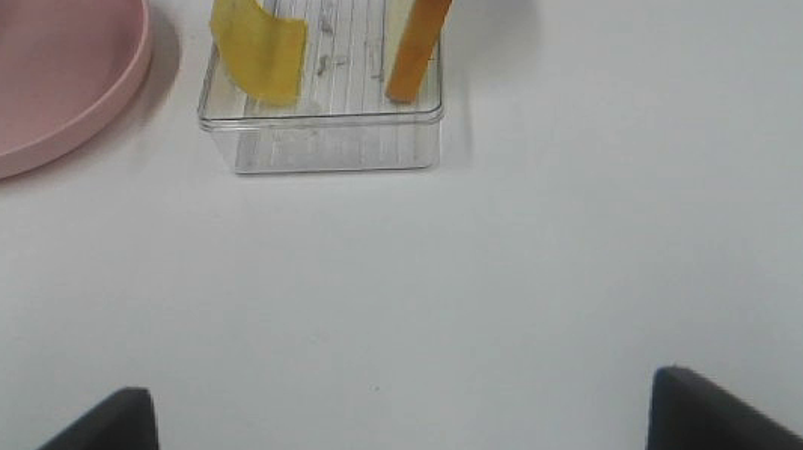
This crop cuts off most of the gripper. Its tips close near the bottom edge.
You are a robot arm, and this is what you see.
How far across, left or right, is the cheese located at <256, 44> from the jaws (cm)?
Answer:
Lining my fingers up with the cheese located at <256, 44> takes a sideways move of 7.8 cm to the left.
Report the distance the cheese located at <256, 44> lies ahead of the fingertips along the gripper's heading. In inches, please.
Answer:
To be level with the cheese located at <256, 44>, the gripper must still advance 15.5 in.
